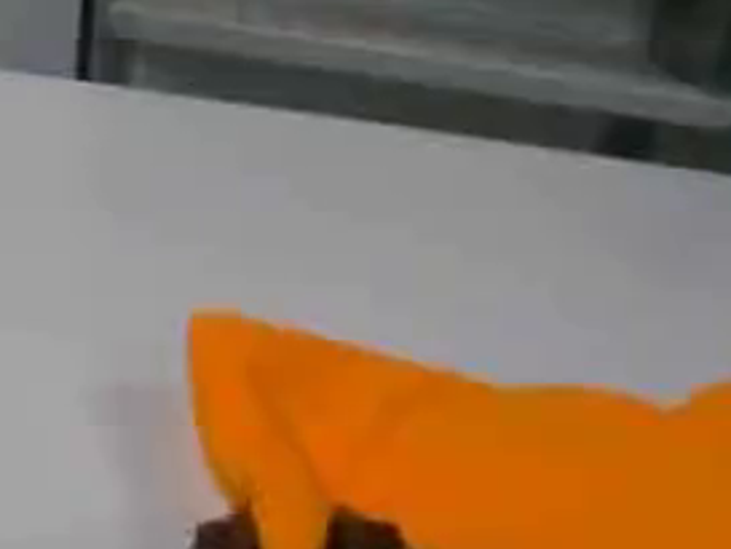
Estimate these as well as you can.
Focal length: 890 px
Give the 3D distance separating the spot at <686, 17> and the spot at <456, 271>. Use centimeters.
Just about 132.2cm.
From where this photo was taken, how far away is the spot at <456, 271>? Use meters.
Somewhere near 0.376m.
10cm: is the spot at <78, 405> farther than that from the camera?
yes
